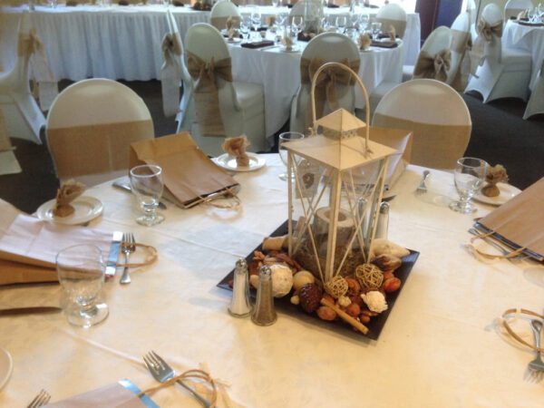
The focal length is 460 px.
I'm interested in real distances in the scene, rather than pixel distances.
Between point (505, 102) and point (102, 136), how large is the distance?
4432 mm

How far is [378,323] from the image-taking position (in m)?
0.74

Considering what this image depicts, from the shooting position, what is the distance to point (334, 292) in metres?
0.77

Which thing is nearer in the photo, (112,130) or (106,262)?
(106,262)

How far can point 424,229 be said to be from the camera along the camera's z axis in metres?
1.08

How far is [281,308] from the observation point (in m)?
0.78

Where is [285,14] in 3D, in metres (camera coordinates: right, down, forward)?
(0.11, -1.53, 3.74)

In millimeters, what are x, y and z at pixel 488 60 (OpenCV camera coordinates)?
(2146, -1426, 4590)

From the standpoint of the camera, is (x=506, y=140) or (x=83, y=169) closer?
(x=83, y=169)

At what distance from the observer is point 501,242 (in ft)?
3.30

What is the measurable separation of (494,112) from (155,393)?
4586 mm

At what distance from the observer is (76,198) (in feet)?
3.57

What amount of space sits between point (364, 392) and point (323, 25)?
3.61 metres

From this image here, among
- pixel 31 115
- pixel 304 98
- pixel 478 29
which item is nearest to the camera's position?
pixel 304 98

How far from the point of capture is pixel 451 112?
5.35ft

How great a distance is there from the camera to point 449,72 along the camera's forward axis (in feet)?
11.1

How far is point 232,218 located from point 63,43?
4.36 meters

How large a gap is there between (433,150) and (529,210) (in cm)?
66

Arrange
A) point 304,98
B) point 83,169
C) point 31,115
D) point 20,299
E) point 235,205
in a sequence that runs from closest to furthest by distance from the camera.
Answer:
1. point 20,299
2. point 235,205
3. point 83,169
4. point 304,98
5. point 31,115

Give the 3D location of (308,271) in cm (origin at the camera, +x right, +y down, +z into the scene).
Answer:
(7, 12, 83)

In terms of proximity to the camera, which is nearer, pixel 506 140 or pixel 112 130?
pixel 112 130

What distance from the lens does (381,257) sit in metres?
0.87

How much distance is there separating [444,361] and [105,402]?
0.49 metres
